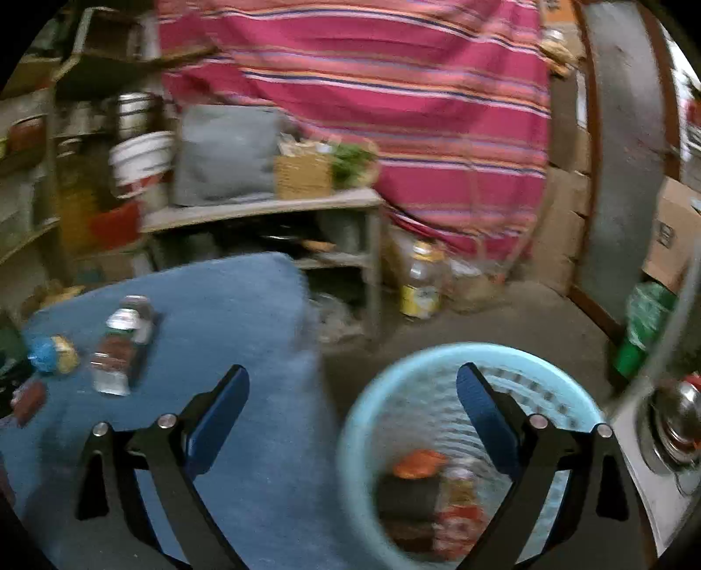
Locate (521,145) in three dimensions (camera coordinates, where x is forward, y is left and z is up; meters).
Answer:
(1.010, -0.847, 0.709)

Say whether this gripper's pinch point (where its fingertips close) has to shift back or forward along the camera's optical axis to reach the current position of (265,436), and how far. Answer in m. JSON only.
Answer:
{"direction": "forward", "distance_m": 0.052}

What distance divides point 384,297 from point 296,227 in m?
0.601

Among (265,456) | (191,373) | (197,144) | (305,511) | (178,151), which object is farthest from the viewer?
(178,151)

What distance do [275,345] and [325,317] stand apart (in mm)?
724

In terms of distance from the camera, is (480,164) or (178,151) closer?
(178,151)

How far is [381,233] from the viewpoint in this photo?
105.5 cm

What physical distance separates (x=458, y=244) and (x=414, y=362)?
1131 mm

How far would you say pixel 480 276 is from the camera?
122.6cm

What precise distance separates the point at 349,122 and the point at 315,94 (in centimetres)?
18.3

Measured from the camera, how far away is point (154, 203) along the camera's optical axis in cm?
82.4

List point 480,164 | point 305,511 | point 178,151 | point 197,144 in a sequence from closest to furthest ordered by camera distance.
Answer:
point 305,511 < point 197,144 < point 178,151 < point 480,164

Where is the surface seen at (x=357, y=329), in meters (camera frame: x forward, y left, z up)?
(1.042, -0.023, -0.161)

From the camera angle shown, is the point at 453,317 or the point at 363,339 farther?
the point at 453,317

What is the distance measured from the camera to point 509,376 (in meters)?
0.261

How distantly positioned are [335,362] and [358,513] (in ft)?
2.739

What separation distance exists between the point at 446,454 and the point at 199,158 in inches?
39.50

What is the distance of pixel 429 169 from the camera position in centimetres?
109.1

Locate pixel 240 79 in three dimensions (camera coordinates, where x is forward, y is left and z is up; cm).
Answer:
(78.7, 45.2, 85.4)

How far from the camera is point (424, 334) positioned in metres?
1.055

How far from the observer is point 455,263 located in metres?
1.295

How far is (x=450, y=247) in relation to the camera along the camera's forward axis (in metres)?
1.254

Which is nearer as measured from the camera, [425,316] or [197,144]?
[197,144]

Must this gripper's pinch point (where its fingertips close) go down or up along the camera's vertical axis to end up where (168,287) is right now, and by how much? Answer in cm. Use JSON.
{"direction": "up", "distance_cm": 3.8}

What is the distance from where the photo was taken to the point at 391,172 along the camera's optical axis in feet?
3.564

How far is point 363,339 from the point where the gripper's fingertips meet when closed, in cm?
93.3

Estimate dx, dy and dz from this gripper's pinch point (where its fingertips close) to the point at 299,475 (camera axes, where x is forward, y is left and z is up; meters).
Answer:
(0.029, 0.038, -0.098)
